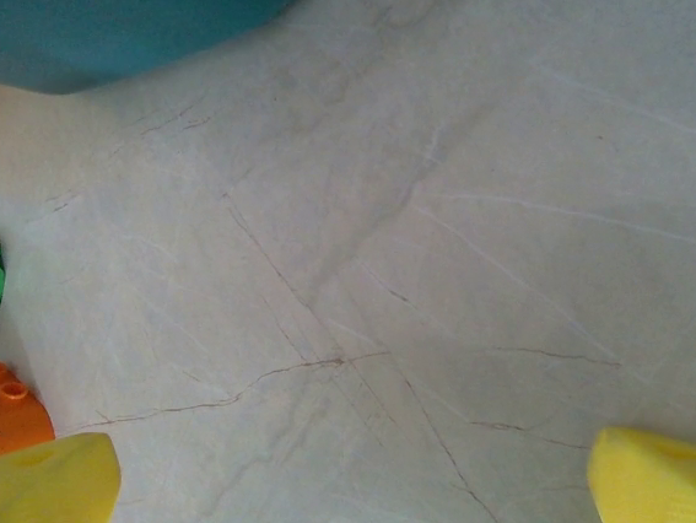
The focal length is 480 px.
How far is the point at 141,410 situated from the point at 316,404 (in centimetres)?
6.8

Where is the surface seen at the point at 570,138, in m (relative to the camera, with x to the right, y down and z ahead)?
(0.045, -0.025, 0.097)

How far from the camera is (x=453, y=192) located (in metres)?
0.108

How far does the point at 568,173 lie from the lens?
97 millimetres

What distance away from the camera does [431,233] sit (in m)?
0.111

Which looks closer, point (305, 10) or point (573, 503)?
point (573, 503)

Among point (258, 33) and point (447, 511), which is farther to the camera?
point (258, 33)

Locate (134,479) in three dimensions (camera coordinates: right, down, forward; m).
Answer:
(-0.072, 0.073, 0.158)

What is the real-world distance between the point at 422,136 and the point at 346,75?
0.087 ft

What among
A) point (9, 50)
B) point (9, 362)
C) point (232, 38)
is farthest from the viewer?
point (9, 362)

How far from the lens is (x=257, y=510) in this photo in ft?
0.438

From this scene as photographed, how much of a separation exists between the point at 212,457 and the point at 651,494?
4.43 inches

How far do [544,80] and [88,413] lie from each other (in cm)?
17.6

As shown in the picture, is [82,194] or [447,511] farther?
[82,194]

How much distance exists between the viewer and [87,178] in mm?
169

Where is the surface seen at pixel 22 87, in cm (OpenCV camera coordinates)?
(-10.0, -5.3, 14.7)

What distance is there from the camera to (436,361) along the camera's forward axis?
110mm

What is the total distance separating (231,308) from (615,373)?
0.319ft

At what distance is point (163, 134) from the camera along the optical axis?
0.497 ft

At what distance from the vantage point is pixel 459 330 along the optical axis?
107mm

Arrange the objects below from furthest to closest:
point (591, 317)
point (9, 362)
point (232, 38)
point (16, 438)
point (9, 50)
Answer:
point (9, 362) > point (16, 438) > point (232, 38) > point (9, 50) > point (591, 317)

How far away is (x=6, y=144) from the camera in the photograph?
194 mm
